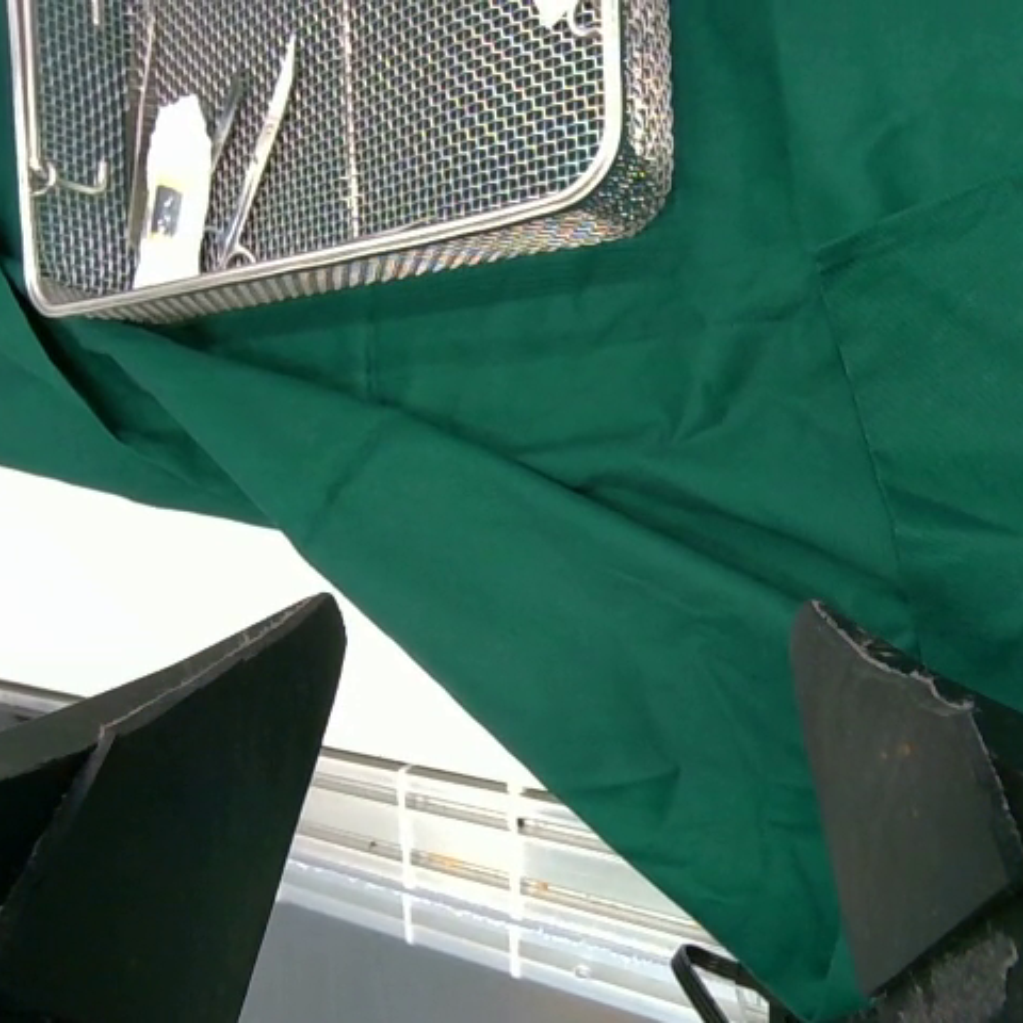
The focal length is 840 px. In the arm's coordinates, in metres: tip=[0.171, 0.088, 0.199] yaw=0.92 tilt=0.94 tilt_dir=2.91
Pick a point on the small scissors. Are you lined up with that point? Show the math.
Small scissors: at (280, 107)
Spot straight below the gripper: (824, 548)
Error right in the image ≈ -0.273 m
Error up in the image ≈ 0.212 m
Image right, in the arm's axes = (cos(yaw), sin(yaw)) = (cos(0.92), sin(0.92)) = (0.606, 0.796)
Image up, in the arm's axes = (-sin(yaw), cos(yaw)) = (-0.796, 0.606)
Move = error right × image right + error up × image up = -0.273 × (0.606, 0.796) + 0.212 × (-0.796, 0.606) = (-0.334, -0.089) m
New position = tip + move = (0.171, 0.088) + (-0.334, -0.089) = (-0.163, -0.001) m
Distance to move = √((-0.334)² + (-0.089)²) = 0.346 m
Lined up (within 0.02 m)? 0.346 ≥ 0.02, so no
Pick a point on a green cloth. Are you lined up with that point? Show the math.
Green cloth: at (928, 367)
Spot straight below the gripper: (824, 548)
Error right in the image ≈ 0.035 m
Error up in the image ≈ 0.064 m
Image right, in the arm's axes = (cos(yaw), sin(yaw)) = (cos(0.92), sin(0.92)) = (0.606, 0.796)
Image up, in the arm's axes = (-sin(yaw), cos(yaw)) = (-0.796, 0.606)
Move = error right × image right + error up × image up = 0.035 × (0.606, 0.796) + 0.064 × (-0.796, 0.606) = (-0.030, 0.067) m
New position = tip + move = (0.171, 0.088) + (-0.030, 0.067) = (0.141, 0.155) m
Distance to move = √((-0.030)² + 0.067²) = 0.073 m
Lined up (within 0.02 m)? 0.073 ≥ 0.02, so no
